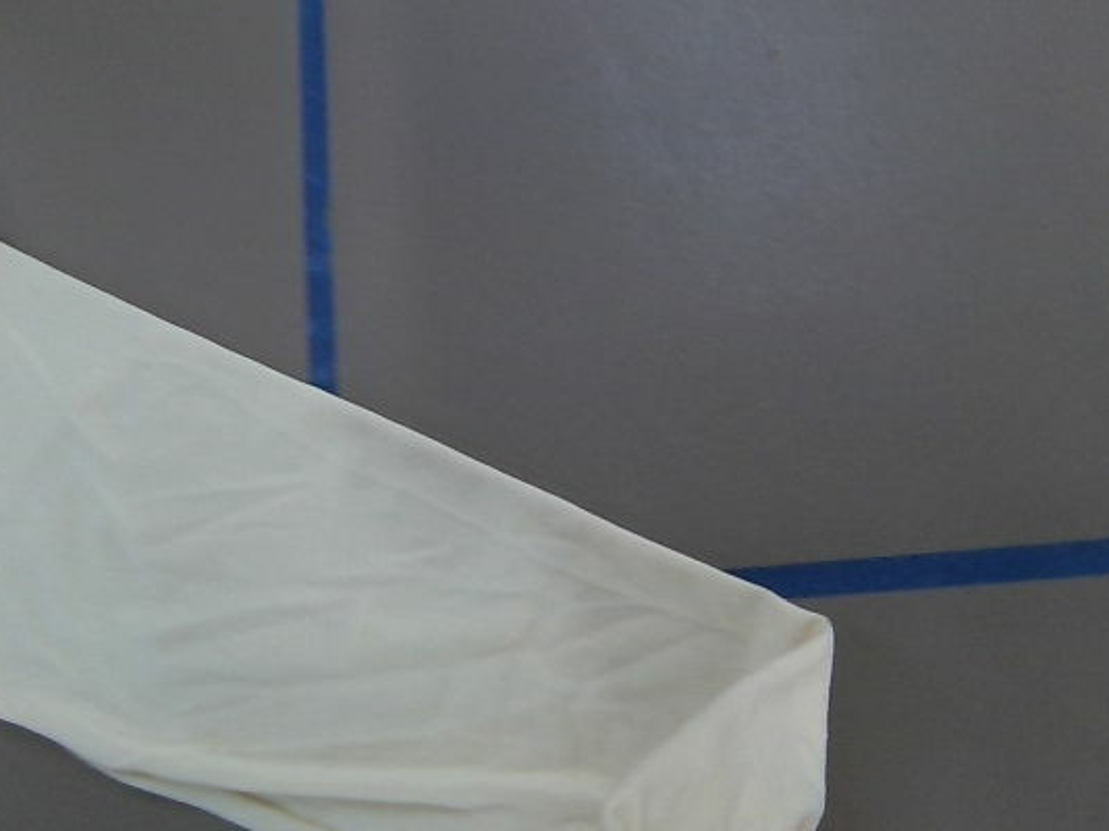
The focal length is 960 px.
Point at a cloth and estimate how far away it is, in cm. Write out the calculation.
Location: (314, 628)
Edges: (222, 815), (400, 426)
Apparent size = √((400 - 222)² + (815 - 426)²) = 428 px
Physical size ≈ 13.3 cm
Distance = focal length × physical size / apparent size = 960 × 13.3 / 428 = 29.8 cm
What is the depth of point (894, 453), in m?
0.287
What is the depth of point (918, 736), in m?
0.273
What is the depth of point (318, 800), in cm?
29.3
